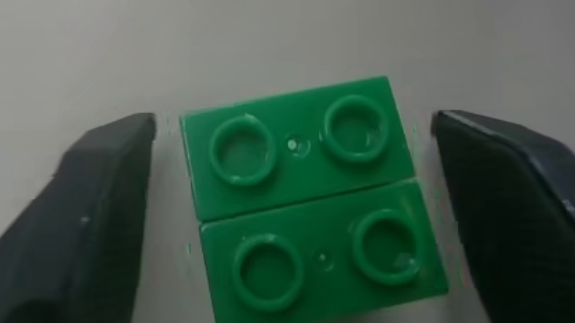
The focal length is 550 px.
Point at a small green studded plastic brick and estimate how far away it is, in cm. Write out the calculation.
Pixel: (339, 255)
Edge pixels: (210, 284), (433, 235)
Apparent span = sqrt((433 - 210)**2 + (284 - 235)**2) = 228 px
Real span ~ 3.3 cm
Distance = focal length * real span / apparent span = 550 * 3.3 / 228 = 8.0 cm
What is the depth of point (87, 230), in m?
0.065
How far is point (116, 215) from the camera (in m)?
0.077
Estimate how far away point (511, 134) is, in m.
0.083
